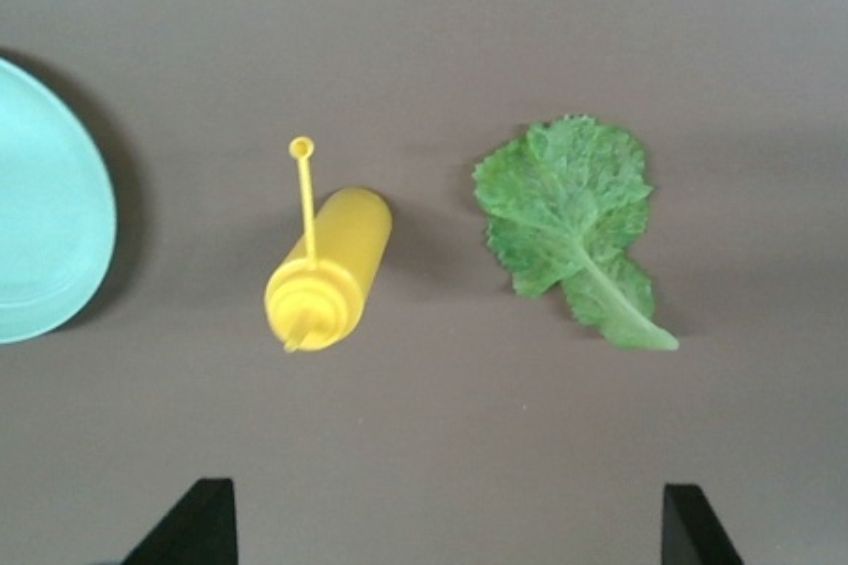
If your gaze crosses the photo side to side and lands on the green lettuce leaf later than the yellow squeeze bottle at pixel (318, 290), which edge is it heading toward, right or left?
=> Right.
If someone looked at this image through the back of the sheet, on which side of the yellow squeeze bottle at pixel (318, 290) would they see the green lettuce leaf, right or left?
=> Left.
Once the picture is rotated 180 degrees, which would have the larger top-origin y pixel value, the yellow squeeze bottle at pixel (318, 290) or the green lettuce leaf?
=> The green lettuce leaf.
